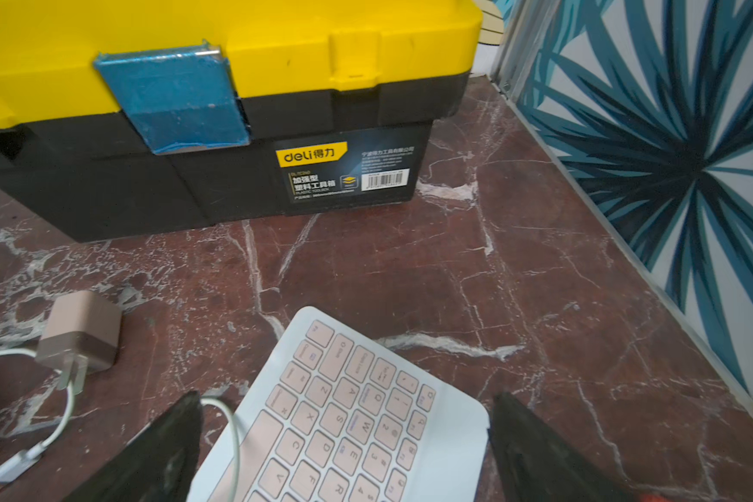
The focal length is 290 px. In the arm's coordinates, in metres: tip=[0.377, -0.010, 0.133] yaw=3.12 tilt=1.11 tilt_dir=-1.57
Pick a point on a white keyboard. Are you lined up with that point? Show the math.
White keyboard: at (355, 429)
Spot straight below the gripper: (351, 440)
Offset right in the picture ≈ 0.003 m
Offset up in the picture ≈ 0.005 m
Picture right, in the arm's axes = (cos(yaw), sin(yaw)) = (cos(3.12), sin(3.12)) = (-1.000, 0.022)
Picture up, in the arm's axes = (-sin(yaw), cos(yaw)) = (-0.022, -1.000)
Move = offset right · picture right + offset up · picture up = 0.003 · (-1.000, 0.022) + 0.005 · (-0.022, -1.000) = (-0.003, -0.005) m
New position = tip + move = (0.377, -0.010) + (-0.003, -0.005) = (0.374, -0.015) m
Length of the move = √((-0.003)² + (-0.005)²) = 0.006 m
Lined up (within 0.02 m)? 0.006 < 0.02, so yes
